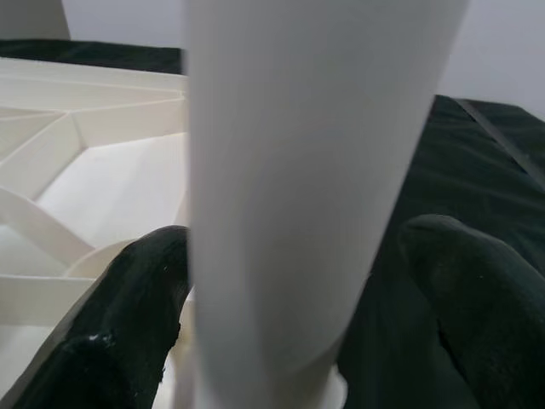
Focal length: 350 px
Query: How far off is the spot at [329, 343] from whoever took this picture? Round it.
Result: The spot at [329, 343] lies at roughly 8 centimeters from the camera.
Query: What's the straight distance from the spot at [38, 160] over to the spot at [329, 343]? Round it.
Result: The segment joining the spot at [38, 160] and the spot at [329, 343] has a length of 26 centimeters.
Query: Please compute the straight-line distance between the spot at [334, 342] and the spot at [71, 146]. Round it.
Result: The straight-line distance between the spot at [334, 342] and the spot at [71, 146] is 28 centimeters.
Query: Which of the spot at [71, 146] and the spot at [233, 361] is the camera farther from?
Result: Between the spot at [71, 146] and the spot at [233, 361], the greater distance from the camera belongs to the spot at [71, 146].
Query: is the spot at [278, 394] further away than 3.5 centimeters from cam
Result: yes
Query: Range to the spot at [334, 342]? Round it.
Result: The spot at [334, 342] has a depth from the camera of 8 centimeters.
